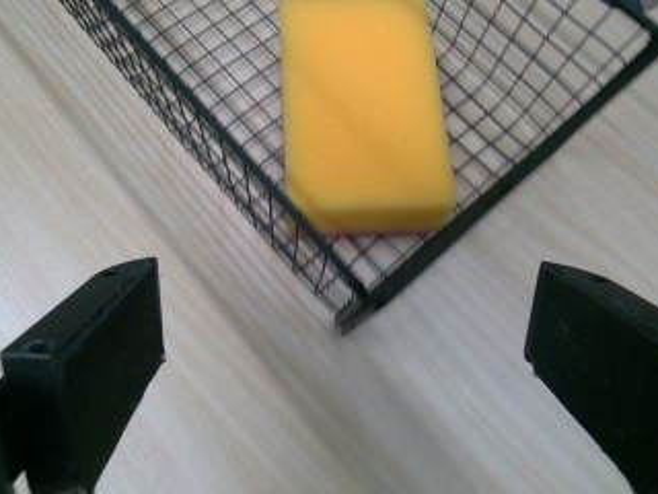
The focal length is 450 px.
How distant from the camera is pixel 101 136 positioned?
211 millimetres

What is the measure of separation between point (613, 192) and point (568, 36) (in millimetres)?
97

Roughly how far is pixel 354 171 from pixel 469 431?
0.119 meters

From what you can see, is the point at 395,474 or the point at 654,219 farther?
the point at 654,219

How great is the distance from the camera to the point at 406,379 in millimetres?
195

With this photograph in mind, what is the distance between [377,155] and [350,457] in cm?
12.4

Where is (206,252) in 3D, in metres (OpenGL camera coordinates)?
(-0.056, -0.002, -0.200)

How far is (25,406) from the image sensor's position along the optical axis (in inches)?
2.28

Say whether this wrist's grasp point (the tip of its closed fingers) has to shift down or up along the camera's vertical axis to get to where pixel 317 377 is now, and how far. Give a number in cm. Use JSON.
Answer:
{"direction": "down", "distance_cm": 4.9}

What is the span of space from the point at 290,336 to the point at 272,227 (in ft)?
0.163

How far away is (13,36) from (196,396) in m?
0.209

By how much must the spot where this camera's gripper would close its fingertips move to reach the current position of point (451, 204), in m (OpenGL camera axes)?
(0.048, 0.024, -0.073)

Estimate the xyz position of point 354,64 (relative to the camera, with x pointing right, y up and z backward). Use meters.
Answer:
(0.011, 0.080, -0.197)

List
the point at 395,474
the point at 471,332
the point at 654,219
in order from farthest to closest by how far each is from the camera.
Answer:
the point at 654,219
the point at 471,332
the point at 395,474

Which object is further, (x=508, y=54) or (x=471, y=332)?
(x=508, y=54)

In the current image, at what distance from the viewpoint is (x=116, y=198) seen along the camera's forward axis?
0.665ft

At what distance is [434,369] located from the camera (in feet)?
0.648

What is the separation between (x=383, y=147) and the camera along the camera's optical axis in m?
0.186

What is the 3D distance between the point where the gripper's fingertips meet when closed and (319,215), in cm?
7.0

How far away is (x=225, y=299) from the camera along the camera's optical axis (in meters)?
0.195

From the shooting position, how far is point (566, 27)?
0.263 metres

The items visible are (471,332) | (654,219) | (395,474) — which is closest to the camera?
(395,474)

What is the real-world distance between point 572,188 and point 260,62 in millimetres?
172

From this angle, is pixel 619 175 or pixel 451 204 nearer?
pixel 451 204

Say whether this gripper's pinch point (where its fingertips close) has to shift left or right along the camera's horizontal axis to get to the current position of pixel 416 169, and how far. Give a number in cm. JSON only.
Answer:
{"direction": "right", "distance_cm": 3.4}

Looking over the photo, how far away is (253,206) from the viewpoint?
0.678ft

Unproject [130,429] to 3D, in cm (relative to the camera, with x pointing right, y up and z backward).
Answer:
(-8.1, -7.4, -17.6)
